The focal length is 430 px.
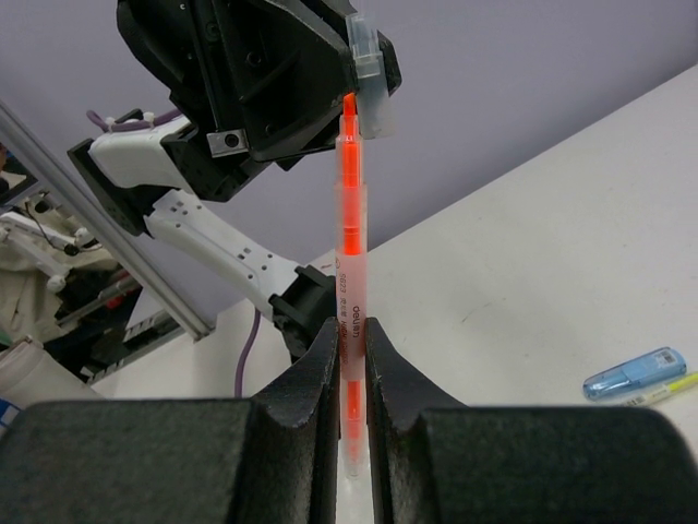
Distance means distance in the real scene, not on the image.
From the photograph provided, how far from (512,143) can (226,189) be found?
612 millimetres

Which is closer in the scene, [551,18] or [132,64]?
[132,64]

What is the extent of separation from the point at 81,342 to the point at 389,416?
1800 millimetres

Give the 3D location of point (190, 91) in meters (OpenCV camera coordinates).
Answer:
(-0.099, -0.105, 0.252)

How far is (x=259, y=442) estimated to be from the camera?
41 mm

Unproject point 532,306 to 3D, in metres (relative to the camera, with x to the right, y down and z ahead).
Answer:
(0.207, 0.044, 0.505)

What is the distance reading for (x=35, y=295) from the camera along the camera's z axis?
1.278 metres

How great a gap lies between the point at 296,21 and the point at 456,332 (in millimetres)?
443

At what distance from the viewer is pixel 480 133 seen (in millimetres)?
754

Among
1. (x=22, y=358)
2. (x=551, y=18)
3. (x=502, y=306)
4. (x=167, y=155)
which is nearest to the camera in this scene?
(x=167, y=155)

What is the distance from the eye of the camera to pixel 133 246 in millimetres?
683

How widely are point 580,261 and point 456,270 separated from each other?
0.163 meters

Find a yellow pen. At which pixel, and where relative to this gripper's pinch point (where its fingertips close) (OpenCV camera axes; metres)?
[671,388], offset (0.270, 0.084, 0.214)

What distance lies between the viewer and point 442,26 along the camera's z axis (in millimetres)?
655

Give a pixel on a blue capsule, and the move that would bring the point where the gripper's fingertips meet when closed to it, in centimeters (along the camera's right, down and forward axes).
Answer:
[633, 374], offset (24.7, 7.7, 22.8)

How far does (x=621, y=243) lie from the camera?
1.684 feet

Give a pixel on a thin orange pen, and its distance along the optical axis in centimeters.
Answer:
[349,218], 12.4 centimeters

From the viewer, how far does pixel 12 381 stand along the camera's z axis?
0.624 metres

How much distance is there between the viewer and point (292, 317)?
460 millimetres

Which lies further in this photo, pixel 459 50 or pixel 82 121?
pixel 459 50
